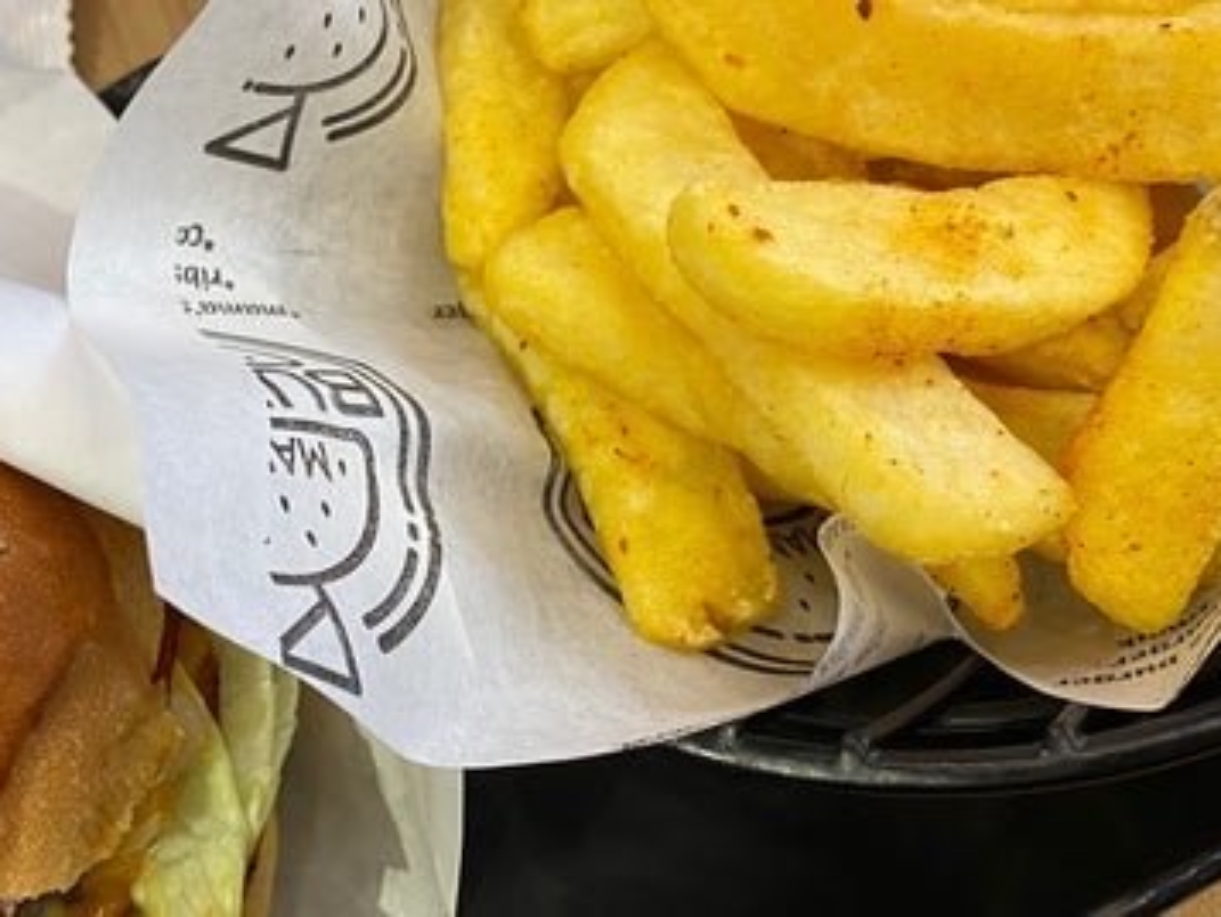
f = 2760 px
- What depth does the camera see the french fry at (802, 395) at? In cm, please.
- 31.7 centimetres.
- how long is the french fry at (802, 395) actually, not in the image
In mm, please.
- 70 millimetres.
